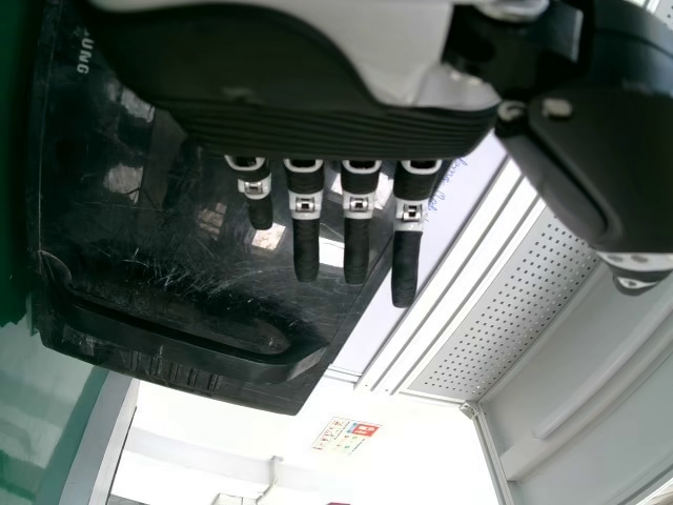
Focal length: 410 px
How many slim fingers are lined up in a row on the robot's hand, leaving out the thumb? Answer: There are four fingers in the row.
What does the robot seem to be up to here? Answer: It seems to be holding its hand near a large glossy object, perhaps getting ready to handle it.
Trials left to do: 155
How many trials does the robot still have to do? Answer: It still has 155 trials to do.
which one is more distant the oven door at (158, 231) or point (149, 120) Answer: The oven door at (158, 231)
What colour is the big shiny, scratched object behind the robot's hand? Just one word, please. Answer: Black
